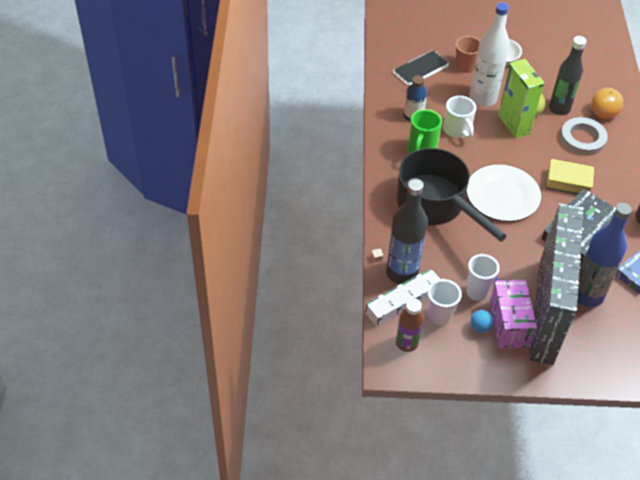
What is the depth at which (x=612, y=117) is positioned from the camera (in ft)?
8.335

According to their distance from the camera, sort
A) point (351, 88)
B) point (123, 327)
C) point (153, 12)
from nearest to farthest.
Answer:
point (153, 12), point (123, 327), point (351, 88)

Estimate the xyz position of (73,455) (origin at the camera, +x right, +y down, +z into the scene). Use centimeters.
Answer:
(-72.1, 63.0, 281.2)

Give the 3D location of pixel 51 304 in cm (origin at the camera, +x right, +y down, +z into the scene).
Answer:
(-87.8, 21.1, 314.3)

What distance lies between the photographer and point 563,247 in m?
2.015

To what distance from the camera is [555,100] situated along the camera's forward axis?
254.0 cm

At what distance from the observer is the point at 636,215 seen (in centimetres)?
233.4

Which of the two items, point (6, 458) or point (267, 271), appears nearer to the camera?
point (6, 458)

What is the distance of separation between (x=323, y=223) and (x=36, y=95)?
1.284 m

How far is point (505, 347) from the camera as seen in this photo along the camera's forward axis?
82.64 inches

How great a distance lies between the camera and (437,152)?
235.2cm

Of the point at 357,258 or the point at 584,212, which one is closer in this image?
the point at 584,212

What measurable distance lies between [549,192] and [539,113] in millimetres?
260

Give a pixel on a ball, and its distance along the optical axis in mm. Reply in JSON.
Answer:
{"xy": [481, 321], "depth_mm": 2090}

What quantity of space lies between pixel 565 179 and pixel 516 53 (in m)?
0.497

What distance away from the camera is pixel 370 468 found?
2.812 m

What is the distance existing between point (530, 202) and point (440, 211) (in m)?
0.246

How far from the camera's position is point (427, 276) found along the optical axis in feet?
7.128
